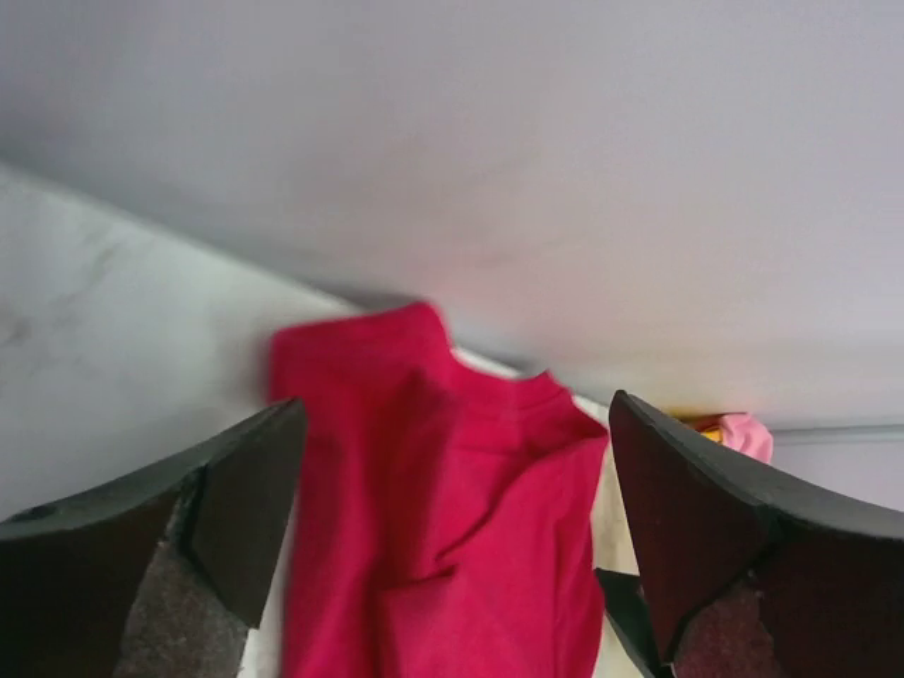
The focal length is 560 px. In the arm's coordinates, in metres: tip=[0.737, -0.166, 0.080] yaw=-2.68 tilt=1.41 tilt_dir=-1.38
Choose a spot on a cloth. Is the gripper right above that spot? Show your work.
Cloth: at (472, 490)
Where the gripper would land: (339, 428)
Gap right in the image: about 0.093 m
Gap up in the image: about -0.009 m
Image right, in the arm's axes = (cos(yaw), sin(yaw)) = (cos(-2.68), sin(-2.68)) = (-0.895, -0.445)
Image up, in the arm's axes = (-sin(yaw), cos(yaw)) = (0.445, -0.895)
Move = gap right * image right + gap up * image up = 0.093 * (-0.895, -0.445) + (-0.009) * (0.445, -0.895) = (-0.087, -0.033) m
Target = tip + move = (0.737, -0.166) + (-0.087, -0.033) = (0.650, -0.199) m
Length of the move = sqrt((-0.087)^2 + (-0.033)^2) = 0.093 m
Lined up (within 0.02 m)? 0.093 >= 0.02, so no
